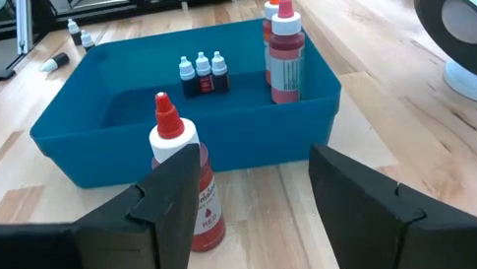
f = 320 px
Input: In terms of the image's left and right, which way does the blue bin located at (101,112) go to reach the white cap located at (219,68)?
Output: right
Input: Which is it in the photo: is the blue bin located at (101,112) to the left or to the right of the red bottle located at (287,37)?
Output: left
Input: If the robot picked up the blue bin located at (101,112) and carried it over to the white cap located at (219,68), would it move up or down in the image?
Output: up
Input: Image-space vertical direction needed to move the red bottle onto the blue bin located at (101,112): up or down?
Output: down
